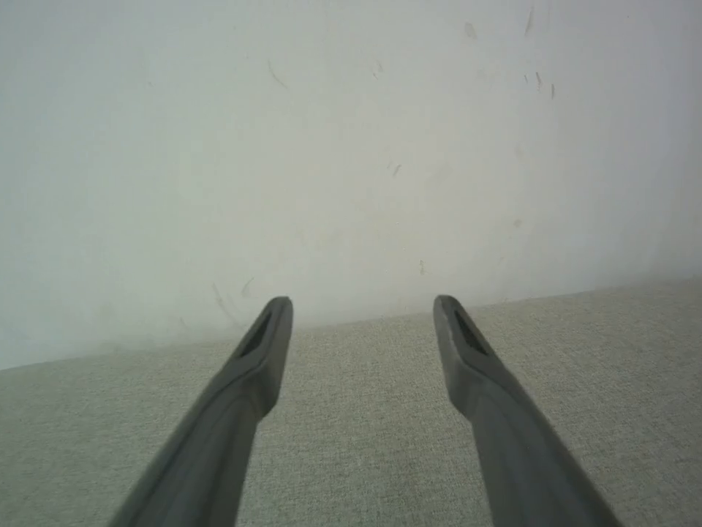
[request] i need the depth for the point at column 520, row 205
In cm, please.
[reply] About 41.1 cm
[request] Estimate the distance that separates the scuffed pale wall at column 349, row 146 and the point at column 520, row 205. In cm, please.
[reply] About 21.2 cm
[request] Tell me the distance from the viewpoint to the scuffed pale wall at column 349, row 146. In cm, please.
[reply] About 37.1 cm
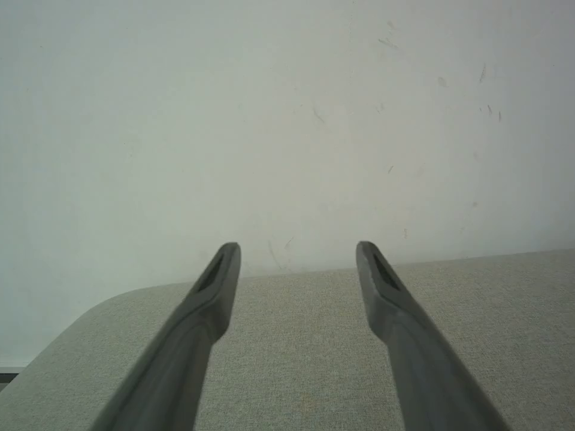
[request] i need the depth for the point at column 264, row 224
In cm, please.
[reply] About 55.0 cm
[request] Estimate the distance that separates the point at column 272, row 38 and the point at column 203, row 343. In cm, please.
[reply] About 45.4 cm
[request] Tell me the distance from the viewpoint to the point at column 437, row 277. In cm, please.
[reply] About 35.9 cm
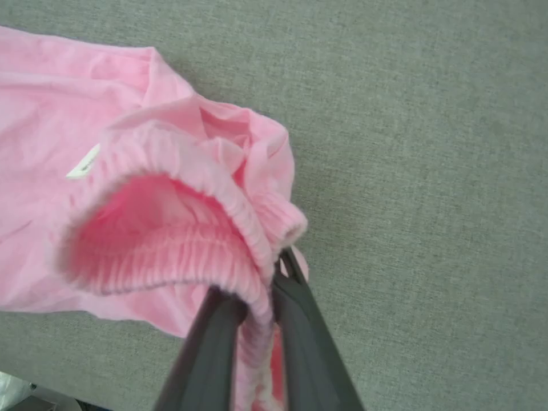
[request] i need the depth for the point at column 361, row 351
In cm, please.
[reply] About 18.4 cm
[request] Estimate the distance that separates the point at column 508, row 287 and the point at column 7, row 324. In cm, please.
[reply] About 34.5 cm
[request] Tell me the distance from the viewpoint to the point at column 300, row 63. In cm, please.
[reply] About 18.5 cm
